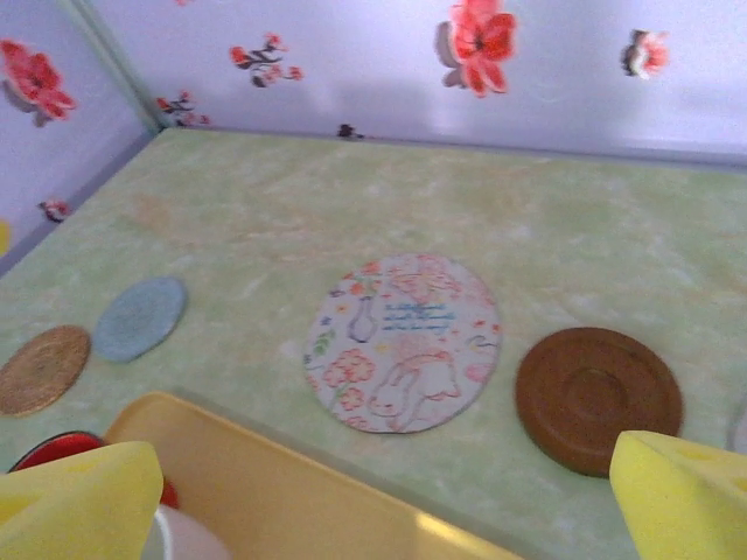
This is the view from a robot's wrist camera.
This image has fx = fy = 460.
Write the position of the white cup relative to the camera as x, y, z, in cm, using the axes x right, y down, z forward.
(-10.5, 13.6, 23.8)
